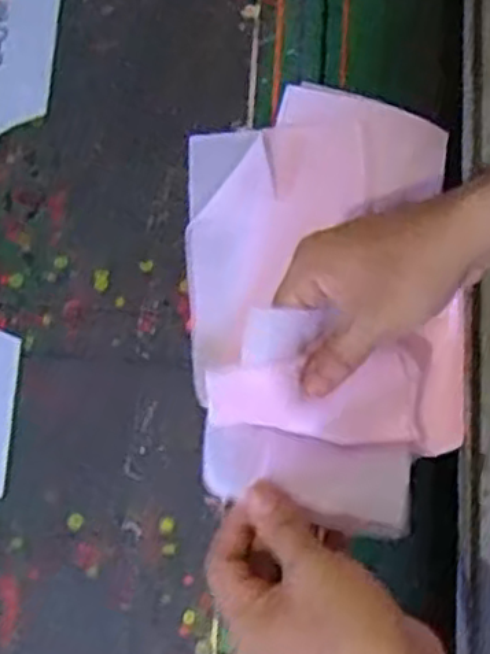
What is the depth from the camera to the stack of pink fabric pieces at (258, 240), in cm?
52.7
